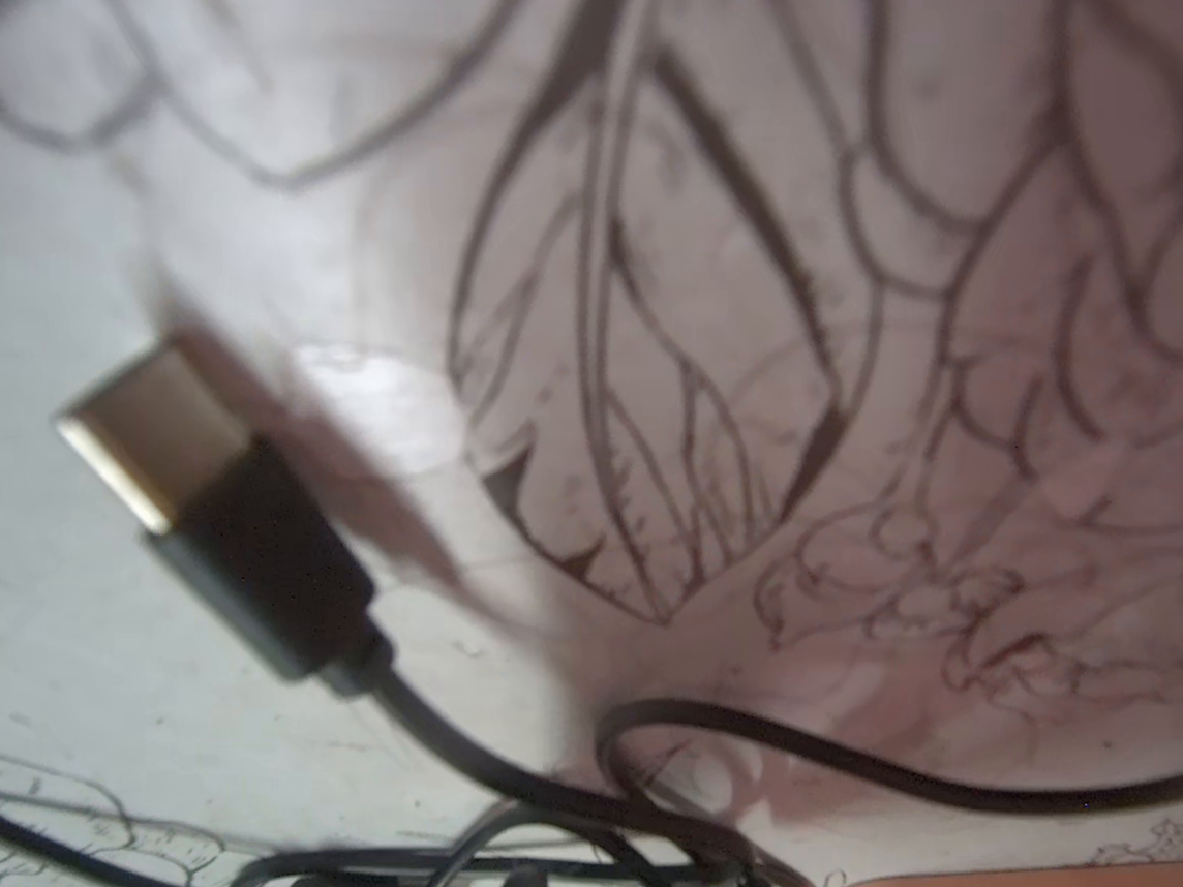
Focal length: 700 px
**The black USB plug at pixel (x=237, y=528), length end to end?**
about 3 cm

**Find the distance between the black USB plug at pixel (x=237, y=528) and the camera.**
about 5 cm

